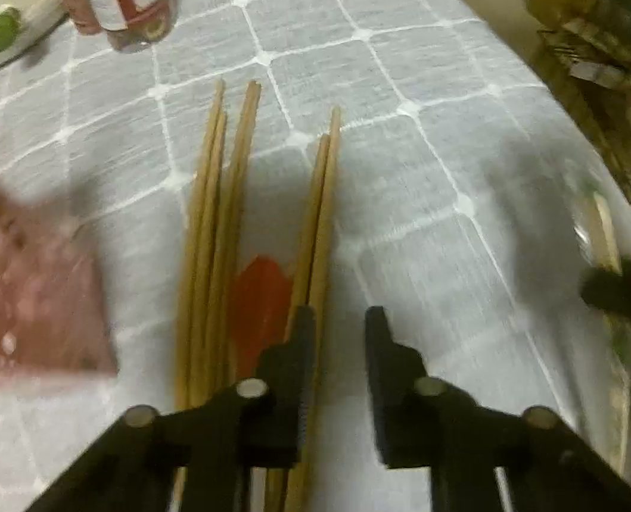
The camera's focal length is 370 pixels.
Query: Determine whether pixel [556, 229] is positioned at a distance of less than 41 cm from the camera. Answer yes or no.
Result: Yes
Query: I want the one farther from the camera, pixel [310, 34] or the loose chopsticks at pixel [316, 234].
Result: Pixel [310, 34]
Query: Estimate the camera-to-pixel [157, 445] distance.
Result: 6.5 cm
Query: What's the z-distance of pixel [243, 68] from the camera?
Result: 21.1 cm
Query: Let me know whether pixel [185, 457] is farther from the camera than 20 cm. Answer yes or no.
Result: No
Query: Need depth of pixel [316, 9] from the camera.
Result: 22.9 cm
